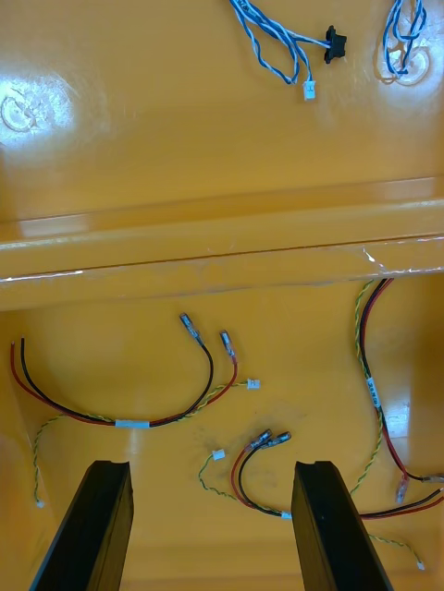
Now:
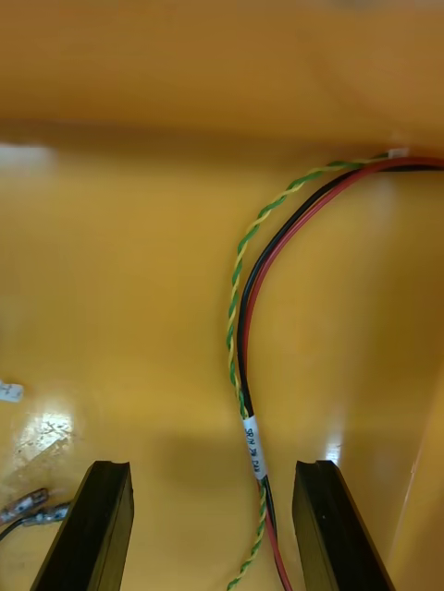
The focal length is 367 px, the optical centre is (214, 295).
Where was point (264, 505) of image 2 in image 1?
[381, 421]
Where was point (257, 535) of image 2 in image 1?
[378, 437]
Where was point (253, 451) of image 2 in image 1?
[373, 393]
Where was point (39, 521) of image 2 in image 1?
[269, 445]
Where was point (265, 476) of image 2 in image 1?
[380, 406]
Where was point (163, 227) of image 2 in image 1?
[320, 299]
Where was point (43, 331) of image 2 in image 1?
[267, 353]
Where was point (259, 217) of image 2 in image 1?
[364, 287]
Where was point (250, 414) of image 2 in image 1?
[369, 376]
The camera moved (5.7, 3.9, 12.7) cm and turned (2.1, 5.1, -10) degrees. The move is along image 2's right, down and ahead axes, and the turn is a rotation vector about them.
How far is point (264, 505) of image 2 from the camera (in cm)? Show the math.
In image 1: (381, 421)
Lens distortion: small
Corrected for the turn = (381, 421) rotated by (-2.1, -5.1, 10) degrees = (321, 456)
Disparity in x = 321 − 264 = 57 px
Pixels from centre = 321 − 214 = 107 px
Depth = (focal length × move right − pixels from centre × move ahead) ÷ disparity = (367 × 5.7 − 107 × 12.7) ÷ 57 = (2091.9 − 1358.9) ÷ 57 = 733 ÷ 57 = 12.9 cm
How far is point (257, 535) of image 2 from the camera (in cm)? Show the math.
In image 1: (378, 437)
Lens distortion: small
Corrected for the turn = (378, 437) rotated by (-2.1, -5.1, 10) degrees = (315, 471)
Disparity in y = 471 − 535 = -64 px
Pixels from centre = 471 − 295 = 176 px
Depth = (focal length × move down − pixels from centre × move ahead) ÷ disparity = (367 × 3.9 − 176 × 12.7) ÷ (-64) = (1431.3 − 2235.2) ÷ (-64) = -803.9 ÷ (-64) = 12.6 cm
